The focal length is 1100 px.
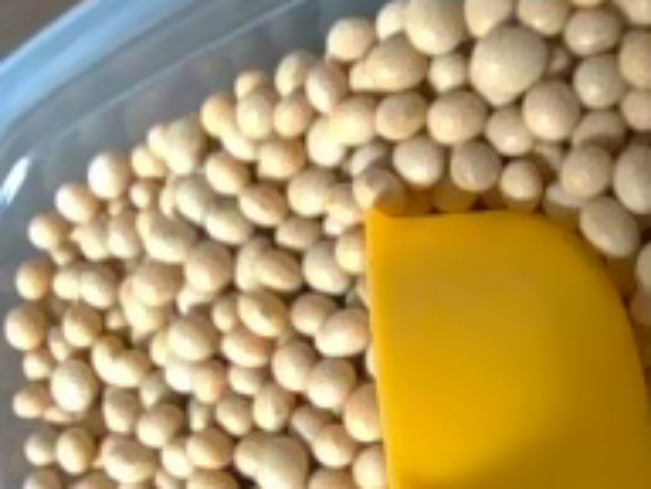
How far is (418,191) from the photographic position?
14.1 centimetres

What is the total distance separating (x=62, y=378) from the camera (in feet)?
0.557

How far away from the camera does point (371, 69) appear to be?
0.144 meters

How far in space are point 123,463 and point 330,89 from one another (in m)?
0.063

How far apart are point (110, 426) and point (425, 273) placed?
0.220 ft

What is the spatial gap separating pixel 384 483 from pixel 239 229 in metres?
0.042

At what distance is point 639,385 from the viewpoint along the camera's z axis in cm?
11.8

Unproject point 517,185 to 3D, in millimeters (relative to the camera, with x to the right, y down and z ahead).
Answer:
(24, -7, 133)

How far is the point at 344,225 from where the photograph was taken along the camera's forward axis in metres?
0.147

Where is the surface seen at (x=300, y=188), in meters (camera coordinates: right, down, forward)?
(-0.003, -0.007, 0.151)

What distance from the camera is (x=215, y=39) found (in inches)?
5.88

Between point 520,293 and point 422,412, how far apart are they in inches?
0.69

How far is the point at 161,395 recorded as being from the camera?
0.165 metres

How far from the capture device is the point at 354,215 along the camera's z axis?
0.146 meters

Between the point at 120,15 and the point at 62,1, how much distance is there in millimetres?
128

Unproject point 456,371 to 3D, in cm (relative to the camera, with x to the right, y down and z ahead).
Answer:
(1.4, 1.4, 11.7)

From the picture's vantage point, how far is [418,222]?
129mm
